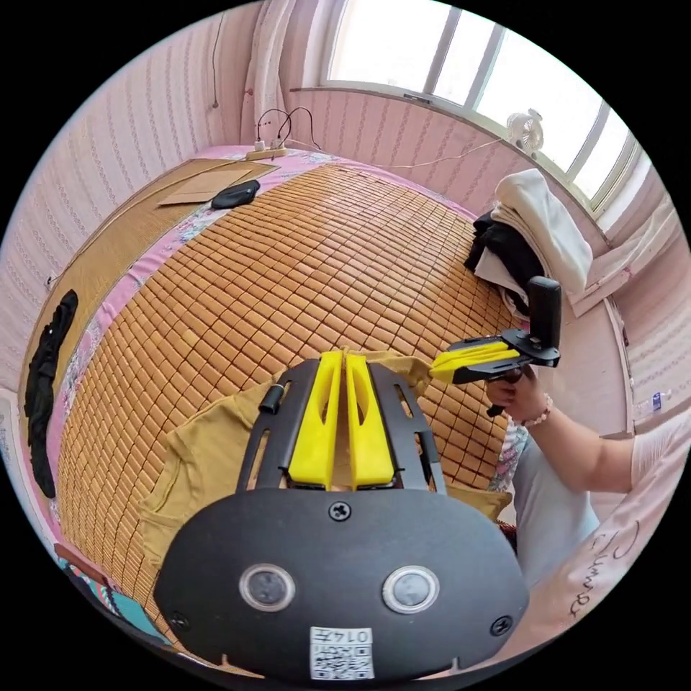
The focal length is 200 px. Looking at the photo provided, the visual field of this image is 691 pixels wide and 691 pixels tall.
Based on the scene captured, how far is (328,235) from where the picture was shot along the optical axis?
0.448 metres

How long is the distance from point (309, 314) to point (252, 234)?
294 mm

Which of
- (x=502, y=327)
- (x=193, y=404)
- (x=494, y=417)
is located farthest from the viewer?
(x=502, y=327)

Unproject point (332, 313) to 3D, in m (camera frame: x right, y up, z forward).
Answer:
(-0.028, 0.072, 0.367)

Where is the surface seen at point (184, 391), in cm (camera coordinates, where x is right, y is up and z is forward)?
(-28.3, -6.7, 27.9)

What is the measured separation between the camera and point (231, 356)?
0.313 metres

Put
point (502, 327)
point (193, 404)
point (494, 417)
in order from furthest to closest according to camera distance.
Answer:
point (502, 327)
point (494, 417)
point (193, 404)

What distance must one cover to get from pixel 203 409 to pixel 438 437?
0.392m

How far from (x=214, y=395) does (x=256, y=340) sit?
118mm

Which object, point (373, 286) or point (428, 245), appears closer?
point (373, 286)

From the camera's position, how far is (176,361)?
0.292m

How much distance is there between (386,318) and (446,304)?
0.512ft

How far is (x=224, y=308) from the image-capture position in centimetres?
34.3

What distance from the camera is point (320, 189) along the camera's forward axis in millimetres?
541

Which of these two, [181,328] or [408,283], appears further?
[408,283]

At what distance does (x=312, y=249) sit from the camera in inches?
16.66

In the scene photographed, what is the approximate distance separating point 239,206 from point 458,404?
775 millimetres

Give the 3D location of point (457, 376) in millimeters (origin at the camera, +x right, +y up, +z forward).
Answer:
(124, -26, 209)

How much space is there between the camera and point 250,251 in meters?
0.403

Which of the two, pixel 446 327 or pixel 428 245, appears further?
pixel 428 245

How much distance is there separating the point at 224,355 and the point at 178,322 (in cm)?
14.7

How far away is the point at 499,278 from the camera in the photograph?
1.363ft

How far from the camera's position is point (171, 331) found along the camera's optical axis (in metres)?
0.310
